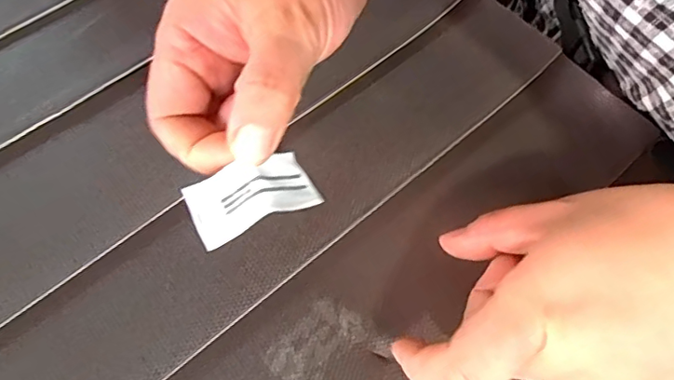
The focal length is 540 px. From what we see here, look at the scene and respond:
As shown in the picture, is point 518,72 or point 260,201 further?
point 518,72

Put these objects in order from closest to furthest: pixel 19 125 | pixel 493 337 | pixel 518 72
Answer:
pixel 493 337, pixel 19 125, pixel 518 72

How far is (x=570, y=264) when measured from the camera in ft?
0.616

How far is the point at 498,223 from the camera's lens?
0.238m

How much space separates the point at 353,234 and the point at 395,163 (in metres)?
0.048

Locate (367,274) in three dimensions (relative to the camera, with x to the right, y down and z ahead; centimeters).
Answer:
(1.5, 4.3, 27.3)

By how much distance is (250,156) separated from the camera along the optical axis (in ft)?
0.652

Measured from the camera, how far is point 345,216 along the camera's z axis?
0.282 metres

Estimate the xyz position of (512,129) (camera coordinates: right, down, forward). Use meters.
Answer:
(0.103, -0.035, 0.314)

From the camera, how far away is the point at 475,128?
313 mm

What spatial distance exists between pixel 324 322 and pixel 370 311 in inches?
0.93

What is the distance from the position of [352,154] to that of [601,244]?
0.144 m

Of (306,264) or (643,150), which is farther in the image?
(643,150)

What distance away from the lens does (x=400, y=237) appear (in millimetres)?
283

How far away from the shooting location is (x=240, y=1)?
0.200m

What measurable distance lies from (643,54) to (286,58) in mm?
140

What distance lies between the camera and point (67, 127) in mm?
302

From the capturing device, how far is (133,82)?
1.030 feet

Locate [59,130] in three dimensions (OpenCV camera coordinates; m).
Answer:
(-0.156, -0.033, 0.300)

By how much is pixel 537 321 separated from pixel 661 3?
115 mm

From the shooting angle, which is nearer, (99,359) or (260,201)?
(260,201)

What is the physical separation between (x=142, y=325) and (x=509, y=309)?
17.0 cm

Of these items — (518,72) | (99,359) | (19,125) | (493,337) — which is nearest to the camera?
(493,337)
